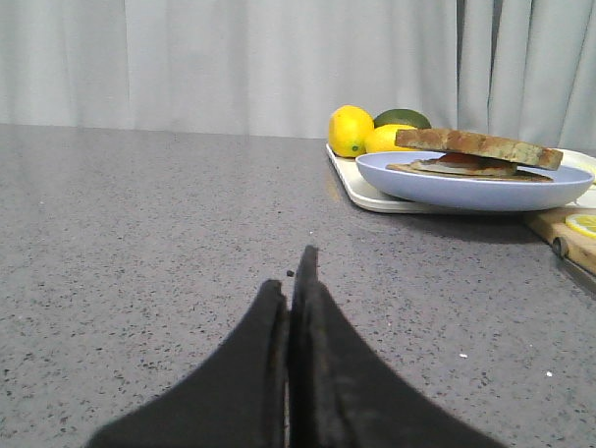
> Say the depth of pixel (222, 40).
71.5 cm.
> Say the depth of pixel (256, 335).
9.2 cm.
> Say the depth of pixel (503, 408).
23.5 cm.
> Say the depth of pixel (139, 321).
28.4 cm.
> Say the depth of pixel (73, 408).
22.1 cm.
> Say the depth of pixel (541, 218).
43.4 cm.
